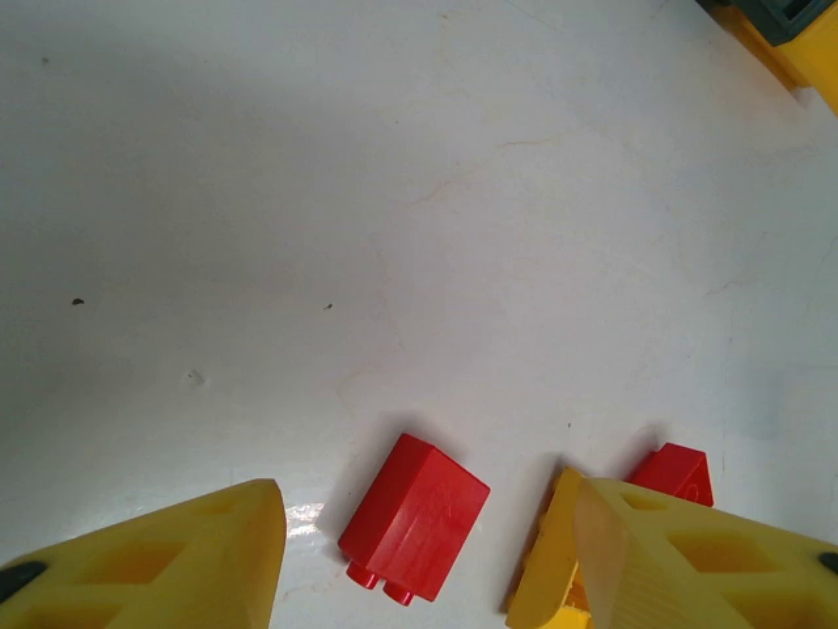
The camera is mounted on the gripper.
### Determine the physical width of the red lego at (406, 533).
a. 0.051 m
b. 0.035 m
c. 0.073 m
b. 0.035 m

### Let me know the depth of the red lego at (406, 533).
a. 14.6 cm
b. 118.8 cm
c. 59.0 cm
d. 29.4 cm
a. 14.6 cm

